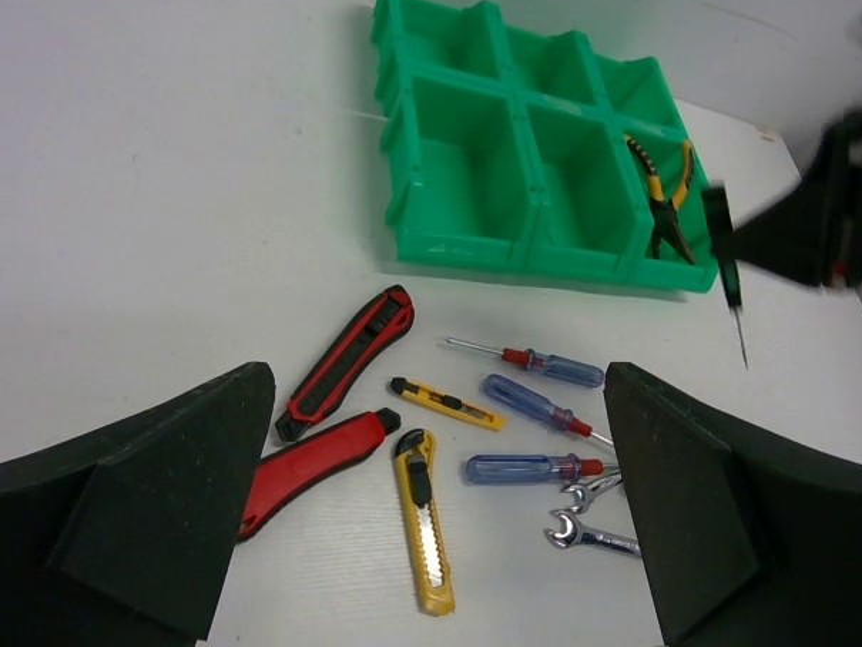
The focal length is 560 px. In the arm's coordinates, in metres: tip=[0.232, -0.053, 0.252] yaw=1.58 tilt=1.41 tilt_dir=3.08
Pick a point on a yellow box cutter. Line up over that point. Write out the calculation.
Yellow box cutter: pixel (413, 458)
Where the gripper would land: (295, 519)
Gap right in the image: about 0.077 m
Gap up in the image: about 0.046 m
Image right, in the arm's axes = (cos(yaw), sin(yaw)) = (cos(1.58), sin(1.58)) = (-0.009, 1.000)
Image up, in the arm's axes = (-sin(yaw), cos(yaw)) = (-1.000, -0.009)
Move = gap right * image right + gap up * image up = 0.077 * (-0.009, 1.000) + 0.046 * (-1.000, -0.009) = (-0.047, 0.077) m
New position = tip + move = (0.232, -0.053) + (-0.047, 0.077) = (0.185, 0.024) m
Length of the move = sqrt((-0.047)^2 + 0.077^2) = 0.090 m
Lined up to begin with (within 0.02 m)? 0.090 >= 0.02, so no
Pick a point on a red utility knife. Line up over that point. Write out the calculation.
Red utility knife: pixel (385, 319)
Where the gripper would land: (295, 519)
Gap right in the image: about 0.047 m
Gap up in the image: about 0.153 m
Image right, in the arm's axes = (cos(yaw), sin(yaw)) = (cos(1.58), sin(1.58)) = (-0.009, 1.000)
Image up, in the arm's axes = (-sin(yaw), cos(yaw)) = (-1.000, -0.009)
Move = gap right * image right + gap up * image up = 0.047 * (-0.009, 1.000) + 0.153 * (-1.000, -0.009) = (-0.153, 0.046) m
New position = tip + move = (0.232, -0.053) + (-0.153, 0.046) = (0.079, -0.007) m
Length of the move = sqrt((-0.153)^2 + 0.046^2) = 0.160 m
Lined up to begin with (within 0.02 m)? 0.160 >= 0.02, so no
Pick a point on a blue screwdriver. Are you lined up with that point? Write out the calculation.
Blue screwdriver: pixel (549, 365)
Where the gripper would land: (295, 519)
Gap right in the image: about 0.200 m
Gap up in the image: about 0.141 m
Image right, in the arm's axes = (cos(yaw), sin(yaw)) = (cos(1.58), sin(1.58)) = (-0.009, 1.000)
Image up, in the arm's axes = (-sin(yaw), cos(yaw)) = (-1.000, -0.009)
Move = gap right * image right + gap up * image up = 0.200 * (-0.009, 1.000) + 0.141 * (-1.000, -0.009) = (-0.143, 0.199) m
New position = tip + move = (0.232, -0.053) + (-0.143, 0.199) = (0.089, 0.146) m
Length of the move = sqrt((-0.143)^2 + 0.199^2) = 0.245 m
Lined up (within 0.02 m)? 0.245 >= 0.02, so no
